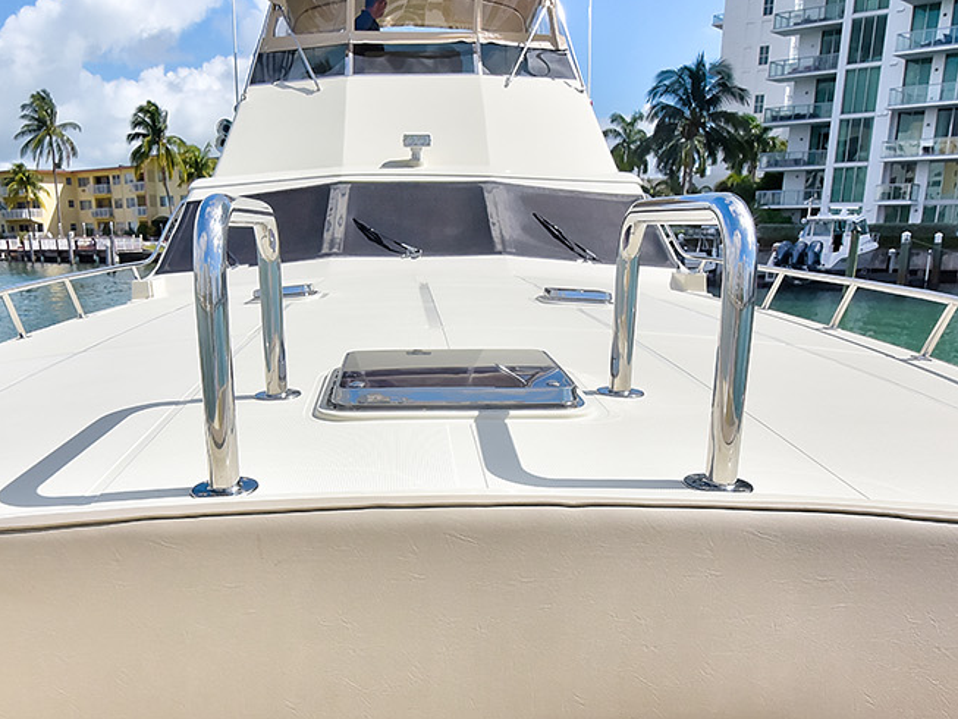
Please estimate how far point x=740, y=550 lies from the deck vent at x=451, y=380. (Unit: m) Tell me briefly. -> The straight-line distance between point x=740, y=550 and the deck vent at x=451, y=380 is 0.76 meters.
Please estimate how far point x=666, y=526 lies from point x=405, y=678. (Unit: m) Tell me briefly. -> The straight-line distance between point x=666, y=526 and point x=405, y=678 is 0.57 meters.
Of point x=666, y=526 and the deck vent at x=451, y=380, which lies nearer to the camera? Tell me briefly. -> For point x=666, y=526 versus the deck vent at x=451, y=380, closer to the camera is point x=666, y=526.
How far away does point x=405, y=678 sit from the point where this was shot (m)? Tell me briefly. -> Measured from the camera, point x=405, y=678 is 1.72 meters away.
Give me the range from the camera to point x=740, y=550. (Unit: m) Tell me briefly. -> Point x=740, y=550 has a depth from the camera of 1.63 meters.
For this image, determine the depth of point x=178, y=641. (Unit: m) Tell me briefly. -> The distance between the lens and point x=178, y=641 is 1.67 meters.
